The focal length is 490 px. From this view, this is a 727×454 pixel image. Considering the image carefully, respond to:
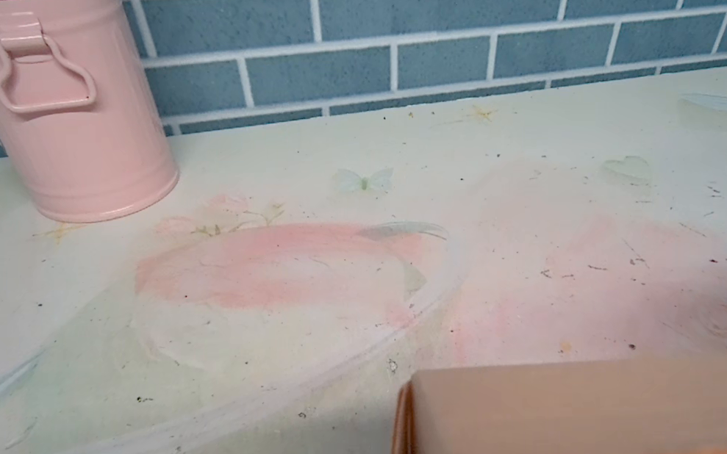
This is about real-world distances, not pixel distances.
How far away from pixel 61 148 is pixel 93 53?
0.180 ft

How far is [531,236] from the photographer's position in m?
0.31

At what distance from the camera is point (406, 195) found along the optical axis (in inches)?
14.17

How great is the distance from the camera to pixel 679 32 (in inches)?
20.73

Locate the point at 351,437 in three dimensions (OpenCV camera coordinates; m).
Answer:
(-0.005, 0.084, 0.199)

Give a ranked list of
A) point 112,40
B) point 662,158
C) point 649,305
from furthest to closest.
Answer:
point 662,158 → point 112,40 → point 649,305

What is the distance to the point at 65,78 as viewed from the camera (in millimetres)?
314

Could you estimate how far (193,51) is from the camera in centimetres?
44.5

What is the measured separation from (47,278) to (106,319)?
58mm

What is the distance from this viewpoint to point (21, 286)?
0.30m

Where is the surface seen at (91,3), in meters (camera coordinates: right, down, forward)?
(-0.143, -0.105, 0.315)

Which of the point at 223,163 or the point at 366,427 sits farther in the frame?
the point at 223,163

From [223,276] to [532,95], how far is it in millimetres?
342

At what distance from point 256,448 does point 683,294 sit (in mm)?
237

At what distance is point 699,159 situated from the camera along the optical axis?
0.38 m

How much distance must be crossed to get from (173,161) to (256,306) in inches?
6.27

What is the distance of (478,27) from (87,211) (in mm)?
347

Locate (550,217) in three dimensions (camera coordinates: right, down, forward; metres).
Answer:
(0.125, -0.004, 0.328)

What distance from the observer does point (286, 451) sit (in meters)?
0.20

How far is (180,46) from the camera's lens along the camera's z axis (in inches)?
17.40

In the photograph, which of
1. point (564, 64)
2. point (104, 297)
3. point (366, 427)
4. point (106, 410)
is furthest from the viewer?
point (564, 64)

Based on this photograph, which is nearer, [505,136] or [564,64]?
[505,136]

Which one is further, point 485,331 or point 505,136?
point 505,136
